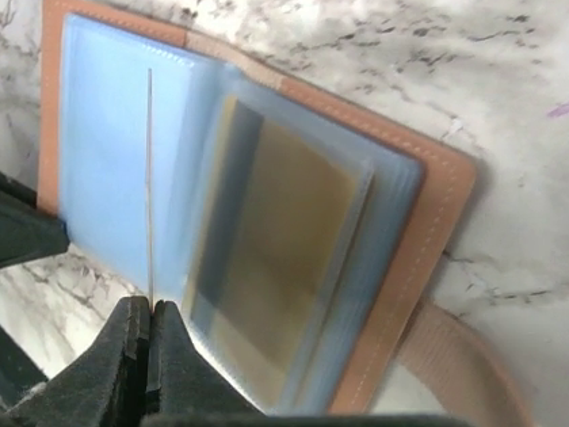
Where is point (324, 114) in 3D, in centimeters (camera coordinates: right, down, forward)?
(1.0, -2.7, 16.9)

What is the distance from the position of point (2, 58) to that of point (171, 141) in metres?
0.149

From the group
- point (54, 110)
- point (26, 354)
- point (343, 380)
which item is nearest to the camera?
point (343, 380)

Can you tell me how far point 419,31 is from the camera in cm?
14.9

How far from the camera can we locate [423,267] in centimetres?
15.8

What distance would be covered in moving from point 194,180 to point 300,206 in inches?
1.71

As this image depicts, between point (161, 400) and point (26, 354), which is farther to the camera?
point (26, 354)

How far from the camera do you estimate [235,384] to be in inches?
8.14

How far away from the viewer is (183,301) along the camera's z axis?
216mm

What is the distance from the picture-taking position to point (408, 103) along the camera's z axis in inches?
6.11

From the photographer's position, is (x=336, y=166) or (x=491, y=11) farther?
(x=336, y=166)

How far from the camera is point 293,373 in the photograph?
0.187 metres

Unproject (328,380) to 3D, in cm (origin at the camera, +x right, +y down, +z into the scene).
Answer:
(1.3, 5.0, 18.1)

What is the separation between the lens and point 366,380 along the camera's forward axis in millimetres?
177

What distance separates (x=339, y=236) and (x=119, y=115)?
0.302ft

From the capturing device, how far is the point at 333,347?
176 mm

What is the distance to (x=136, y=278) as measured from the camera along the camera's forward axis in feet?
0.743

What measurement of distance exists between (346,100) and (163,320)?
3.16 inches

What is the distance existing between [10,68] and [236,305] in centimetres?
18.0

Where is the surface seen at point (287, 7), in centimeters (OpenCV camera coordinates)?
(0.0, -5.8, 17.1)

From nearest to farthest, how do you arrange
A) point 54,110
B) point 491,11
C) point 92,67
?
point 491,11
point 92,67
point 54,110

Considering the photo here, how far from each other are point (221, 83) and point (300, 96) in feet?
0.089
